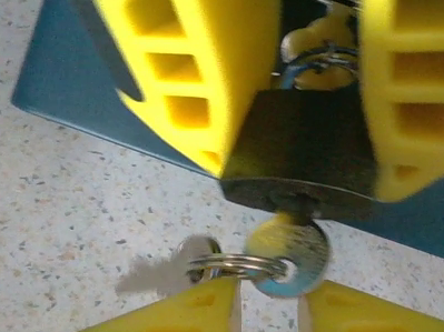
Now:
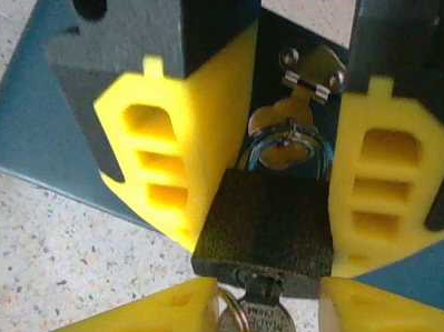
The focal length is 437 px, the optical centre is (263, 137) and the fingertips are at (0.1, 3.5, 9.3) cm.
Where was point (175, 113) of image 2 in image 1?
out of view
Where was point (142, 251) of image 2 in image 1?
[199, 212]
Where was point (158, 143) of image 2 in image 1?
[167, 41]
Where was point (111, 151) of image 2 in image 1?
[122, 59]
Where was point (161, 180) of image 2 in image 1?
[178, 90]
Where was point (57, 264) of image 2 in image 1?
[116, 224]
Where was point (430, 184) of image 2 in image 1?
out of view
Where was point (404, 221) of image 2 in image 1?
out of view
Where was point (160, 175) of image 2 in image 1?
[176, 84]
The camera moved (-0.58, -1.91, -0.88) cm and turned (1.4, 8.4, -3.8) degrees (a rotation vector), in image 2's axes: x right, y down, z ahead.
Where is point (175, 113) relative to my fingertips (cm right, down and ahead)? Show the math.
In image 1: out of view, so can't triangulate
Depth ≈ 7.3 cm
Right of the camera = (x - centre x) · depth / focal length = (175 - 263) · 7.3 / 437 = -1.5 cm
Down from the camera = (y - centre y) · depth / focal length = (113 - 137) · 7.3 / 437 = -0.4 cm
From the fingertips = (right, down, depth) - fingertips = (-1.5, -0.4, 7.3) - (0.1, 3.5, 9.3) = (-1.6, -3.9, -2.0) cm
If I closed now, would that point be between the fingertips? no
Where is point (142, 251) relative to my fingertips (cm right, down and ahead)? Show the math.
In image 1: (199, 212)
Lens distortion: small
With the camera's turn undone = (199, 212) rotated by (-1.4, -8.4, 3.8) degrees = (126, 219)
Parallax in y = 219 - 251 = -32 px
Pixels from centre = 219 - 137 = 82 px
Depth = (focal length · move down - pixels from centre · move ahead) / parallax = (437 · (-1.91) - 82 · (-0.88)) / (-32) = (-834.67 - (-72.16)) / (-32) = -762.51 / (-32) = 23.8 cm
Right of the camera = (x - centre x) · depth / focal length = (142 - 263) · 23.8 / 437 = -6.6 cm
Down from the camera = (y - centre y) · depth / focal length = (251 - 137) · 23.8 / 437 = 6.2 cm
From the fingertips = (right, down, depth) - fingertips = (-6.6, 6.2, 23.8) - (0.1, 3.5, 9.3) = (-6.7, 2.7, 14.5) cm
If I closed now, would that point be between the fingertips? no
